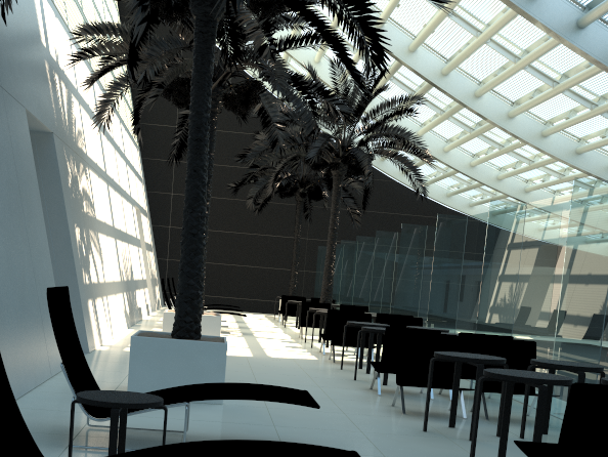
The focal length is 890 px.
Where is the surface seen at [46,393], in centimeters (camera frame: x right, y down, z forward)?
(-262, 166, 884)

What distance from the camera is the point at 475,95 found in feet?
73.8

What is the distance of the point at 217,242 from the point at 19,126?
77.1ft

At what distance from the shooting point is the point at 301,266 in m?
34.6

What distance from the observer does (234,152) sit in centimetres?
3457

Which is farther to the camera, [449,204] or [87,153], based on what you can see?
[449,204]

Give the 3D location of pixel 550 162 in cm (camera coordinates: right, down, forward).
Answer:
(648, -167, 2445)

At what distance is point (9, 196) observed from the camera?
9620 mm

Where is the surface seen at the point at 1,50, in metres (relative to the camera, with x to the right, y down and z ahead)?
(-3.47, -2.00, 10.61)

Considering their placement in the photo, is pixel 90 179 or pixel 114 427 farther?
pixel 90 179

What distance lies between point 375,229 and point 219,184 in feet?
20.3

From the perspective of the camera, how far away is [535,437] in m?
6.58

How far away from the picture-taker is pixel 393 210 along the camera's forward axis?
3508cm

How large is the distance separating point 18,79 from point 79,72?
6946mm

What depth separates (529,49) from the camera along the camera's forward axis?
19467 millimetres

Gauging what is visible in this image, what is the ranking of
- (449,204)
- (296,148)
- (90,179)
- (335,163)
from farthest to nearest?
1. (449,204)
2. (335,163)
3. (296,148)
4. (90,179)

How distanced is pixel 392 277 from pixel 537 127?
5.33 m

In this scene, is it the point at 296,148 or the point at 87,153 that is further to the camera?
the point at 296,148

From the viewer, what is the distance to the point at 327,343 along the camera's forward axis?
1874 cm

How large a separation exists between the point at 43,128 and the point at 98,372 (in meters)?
3.96

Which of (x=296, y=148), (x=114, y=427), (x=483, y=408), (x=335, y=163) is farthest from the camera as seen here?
(x=335, y=163)

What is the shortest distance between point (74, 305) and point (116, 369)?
2167 millimetres

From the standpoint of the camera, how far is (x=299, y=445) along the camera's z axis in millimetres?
4725
